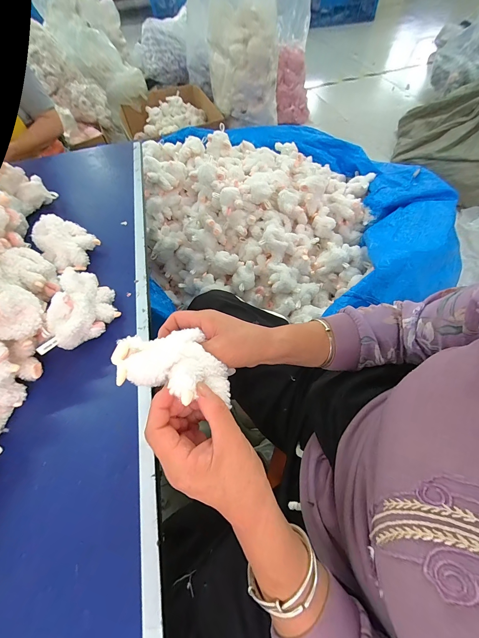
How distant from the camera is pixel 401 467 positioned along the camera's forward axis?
0.224 meters

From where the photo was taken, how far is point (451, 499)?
0.186 m

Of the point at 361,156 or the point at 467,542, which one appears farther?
the point at 361,156

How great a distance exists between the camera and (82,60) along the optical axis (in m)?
1.316

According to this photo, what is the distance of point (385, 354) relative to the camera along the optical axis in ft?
1.165

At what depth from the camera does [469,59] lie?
1.511 meters

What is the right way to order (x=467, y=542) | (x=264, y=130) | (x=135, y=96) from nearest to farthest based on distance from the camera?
(x=467, y=542) → (x=264, y=130) → (x=135, y=96)

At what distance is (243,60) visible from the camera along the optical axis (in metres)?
1.042

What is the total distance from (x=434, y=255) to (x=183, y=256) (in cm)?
70.9

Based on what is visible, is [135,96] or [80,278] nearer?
[80,278]

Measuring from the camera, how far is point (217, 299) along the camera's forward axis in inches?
21.43

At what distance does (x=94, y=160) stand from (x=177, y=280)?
1.385ft

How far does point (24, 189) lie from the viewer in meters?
0.574

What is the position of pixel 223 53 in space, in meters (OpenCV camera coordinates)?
(-0.065, -1.109, 1.111)

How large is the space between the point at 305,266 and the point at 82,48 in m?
1.584

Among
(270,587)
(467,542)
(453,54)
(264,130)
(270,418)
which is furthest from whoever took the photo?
(453,54)

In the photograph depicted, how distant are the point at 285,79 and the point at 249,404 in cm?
179.3

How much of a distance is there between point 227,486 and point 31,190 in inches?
27.95

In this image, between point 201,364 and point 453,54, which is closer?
point 201,364

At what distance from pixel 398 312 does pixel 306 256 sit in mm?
476

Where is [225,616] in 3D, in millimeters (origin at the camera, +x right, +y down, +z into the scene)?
(-20, 410, 367)

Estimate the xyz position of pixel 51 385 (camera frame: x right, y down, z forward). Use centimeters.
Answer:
(-27.7, 9.8, 39.2)

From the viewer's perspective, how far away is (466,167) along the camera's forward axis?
1146mm
